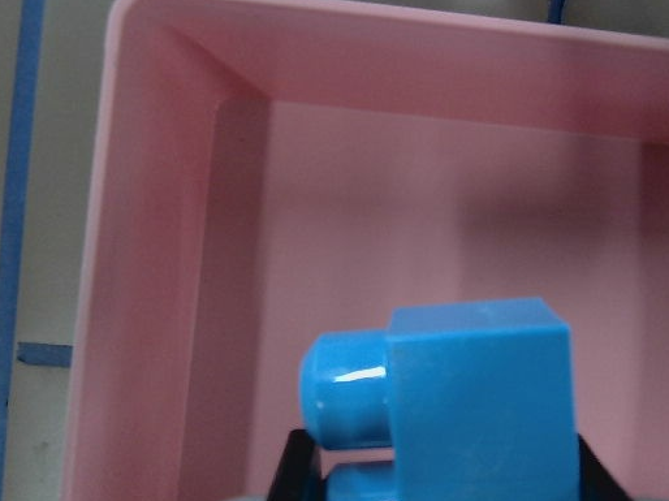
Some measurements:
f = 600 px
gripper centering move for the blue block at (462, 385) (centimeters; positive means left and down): [+0, -3]
